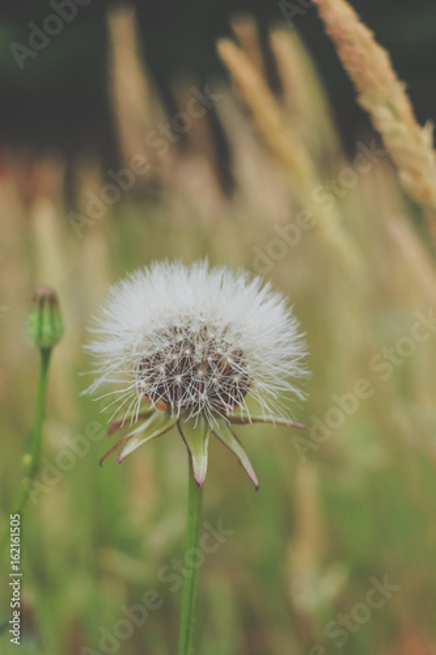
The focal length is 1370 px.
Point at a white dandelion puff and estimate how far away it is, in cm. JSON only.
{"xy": [197, 351], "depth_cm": 26.7}
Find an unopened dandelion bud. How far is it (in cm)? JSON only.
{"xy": [45, 318], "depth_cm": 28.8}
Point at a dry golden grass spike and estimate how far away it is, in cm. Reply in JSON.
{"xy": [288, 149], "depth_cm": 36.6}
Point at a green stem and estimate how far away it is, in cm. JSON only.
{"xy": [34, 434], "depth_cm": 26.3}
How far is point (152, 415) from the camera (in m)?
0.259
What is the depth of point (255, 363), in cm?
26.9
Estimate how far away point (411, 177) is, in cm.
29.1
